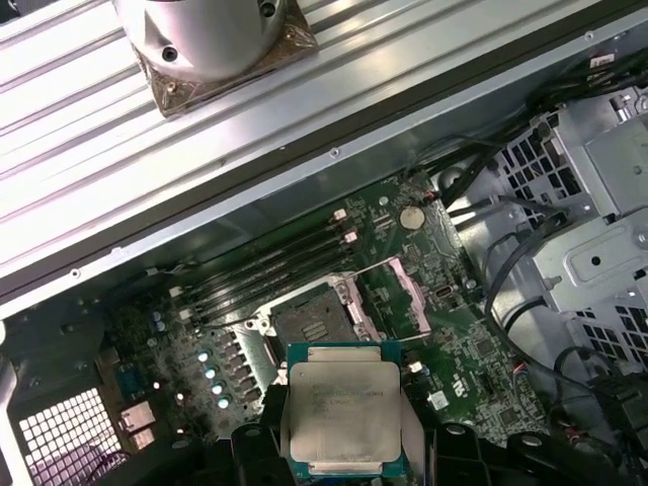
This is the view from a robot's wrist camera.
Does pixel (159, 373) sit beyond the 80 centimetres mark from the camera?
no
Is the cpu at (342, 413) more distant from the camera than 9 centimetres?
yes
What is the true 3D distance from pixel (431, 358) to the cpu at (342, 413)? Reply in plain English.
Best guess: 19.8 centimetres.
How far is pixel (570, 438) located from pixel (451, 92)? Reply in plain English.
~29.3 centimetres
Let me know the depth of pixel (377, 90). Reply in plain English.
I'd say 37.0 centimetres.
I'm wondering how far pixel (159, 373) is from pixel (377, 90). Reply in plain English.
I get 31.4 centimetres.
Please determine whether pixel (451, 92) is closer to the camera than pixel (431, 358).
yes
